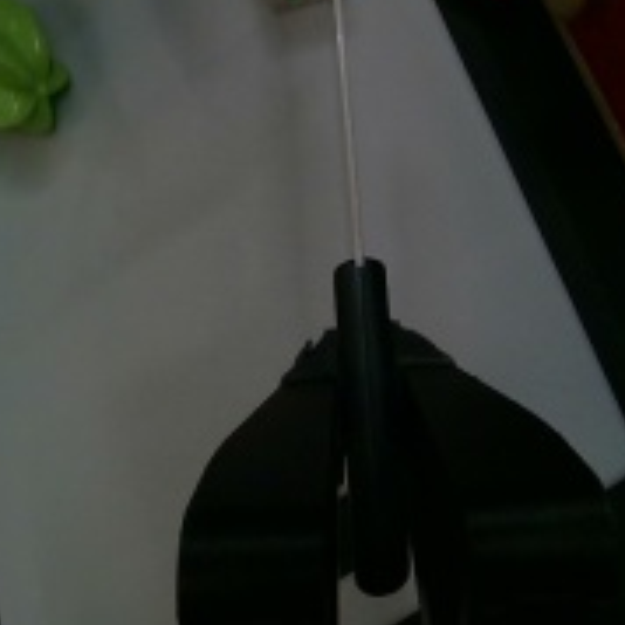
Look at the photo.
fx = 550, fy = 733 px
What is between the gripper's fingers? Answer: A black cylindrical handle with a thin, light-colored rod coming out of it is between the gripper's fingers.
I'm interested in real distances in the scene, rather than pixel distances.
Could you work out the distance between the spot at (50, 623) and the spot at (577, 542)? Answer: 24.1 centimeters.
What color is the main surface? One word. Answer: White
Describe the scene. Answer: A black two-fingered gripper holds a black handle with a thin, pale rod extending from it over a plain white or grayish surface. A shiny green lobed object sits at the upper left, and a black strip runs along the surface's edge on the right. The image is dim and slightly blurry.
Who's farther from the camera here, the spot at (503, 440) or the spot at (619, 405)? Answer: The spot at (619, 405).
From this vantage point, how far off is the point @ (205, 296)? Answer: 25.0 centimeters.
